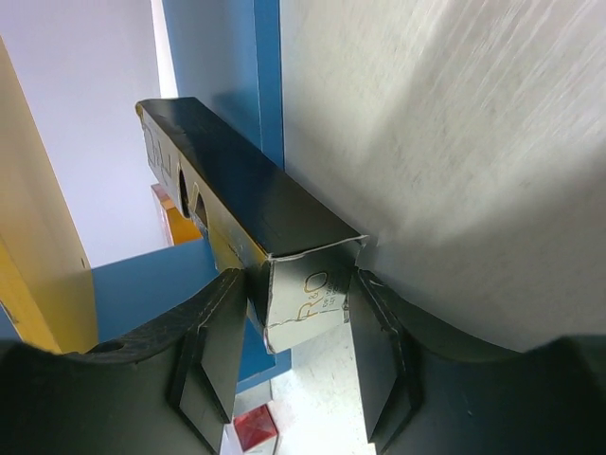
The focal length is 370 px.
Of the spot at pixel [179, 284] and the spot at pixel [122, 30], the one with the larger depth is the spot at pixel [122, 30].
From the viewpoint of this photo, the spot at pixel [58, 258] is 24.5 cm away.
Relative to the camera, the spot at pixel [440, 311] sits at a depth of 12.2 cm.
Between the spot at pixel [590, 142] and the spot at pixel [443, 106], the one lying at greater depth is the spot at pixel [443, 106].
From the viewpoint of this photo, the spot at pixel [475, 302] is 10.8 cm away.
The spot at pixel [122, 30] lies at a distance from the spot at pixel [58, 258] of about 35.1 cm.
